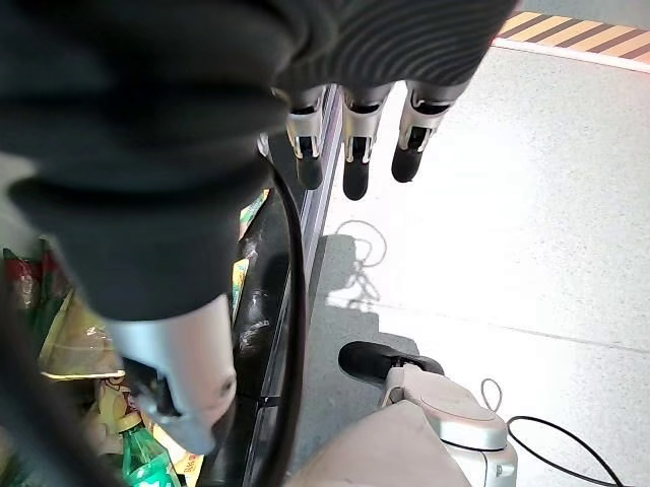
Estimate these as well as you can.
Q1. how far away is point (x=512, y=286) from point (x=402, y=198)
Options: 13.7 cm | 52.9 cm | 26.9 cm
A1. 26.9 cm

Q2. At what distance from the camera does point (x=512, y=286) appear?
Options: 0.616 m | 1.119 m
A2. 0.616 m

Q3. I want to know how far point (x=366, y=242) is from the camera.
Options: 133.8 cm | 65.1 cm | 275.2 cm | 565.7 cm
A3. 65.1 cm

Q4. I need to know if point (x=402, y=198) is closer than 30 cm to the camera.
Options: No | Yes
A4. No

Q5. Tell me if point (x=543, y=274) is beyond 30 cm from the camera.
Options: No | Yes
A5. Yes

